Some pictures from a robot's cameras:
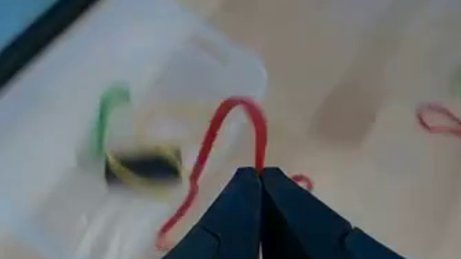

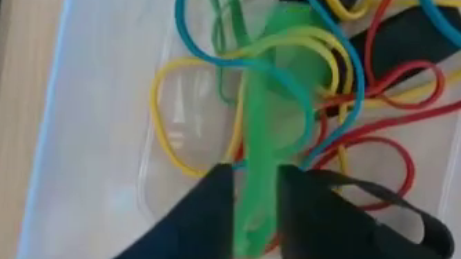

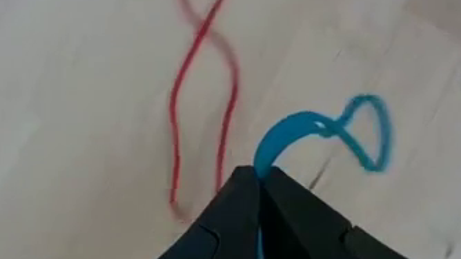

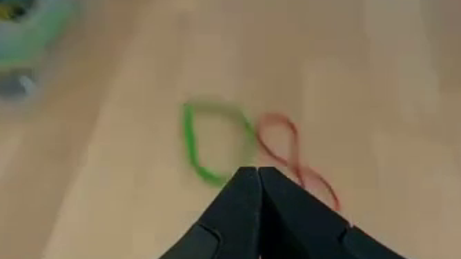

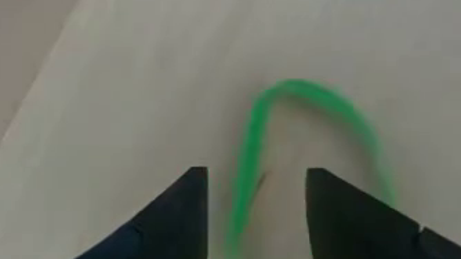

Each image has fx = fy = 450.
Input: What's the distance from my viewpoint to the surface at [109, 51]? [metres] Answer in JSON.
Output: {"value_m": 0.129}
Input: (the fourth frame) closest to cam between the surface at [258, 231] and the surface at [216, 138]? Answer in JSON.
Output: {"value": "surface at [258, 231]"}
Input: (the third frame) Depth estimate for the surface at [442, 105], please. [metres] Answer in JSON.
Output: {"value_m": 0.268}
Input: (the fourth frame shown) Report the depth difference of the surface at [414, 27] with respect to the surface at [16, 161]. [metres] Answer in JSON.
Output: {"value_m": 0.065}
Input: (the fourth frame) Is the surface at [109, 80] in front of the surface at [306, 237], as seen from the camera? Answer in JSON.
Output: {"value": false}
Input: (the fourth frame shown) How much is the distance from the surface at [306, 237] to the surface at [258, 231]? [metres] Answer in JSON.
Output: {"value_m": 0.008}
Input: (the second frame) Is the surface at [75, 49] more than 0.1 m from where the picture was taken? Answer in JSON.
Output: {"value": true}
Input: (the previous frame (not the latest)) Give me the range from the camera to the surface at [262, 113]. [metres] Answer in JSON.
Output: {"value_m": 0.310}
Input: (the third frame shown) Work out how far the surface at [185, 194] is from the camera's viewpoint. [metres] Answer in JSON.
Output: {"value_m": 0.241}
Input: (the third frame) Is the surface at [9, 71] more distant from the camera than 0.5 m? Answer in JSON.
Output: {"value": false}
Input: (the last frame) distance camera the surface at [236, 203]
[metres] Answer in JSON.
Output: {"value_m": 0.129}
